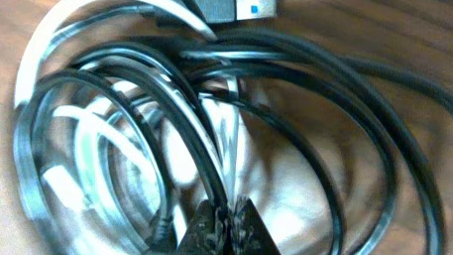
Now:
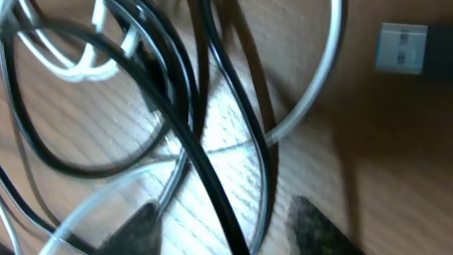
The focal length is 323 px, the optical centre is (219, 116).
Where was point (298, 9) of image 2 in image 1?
out of view
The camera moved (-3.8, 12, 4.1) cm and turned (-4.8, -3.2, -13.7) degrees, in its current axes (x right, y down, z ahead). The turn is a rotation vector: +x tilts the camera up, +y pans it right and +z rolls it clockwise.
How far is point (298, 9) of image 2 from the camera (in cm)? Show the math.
Match in image 1: out of view, so can't triangulate
Estimated depth ≈ 10.7 cm
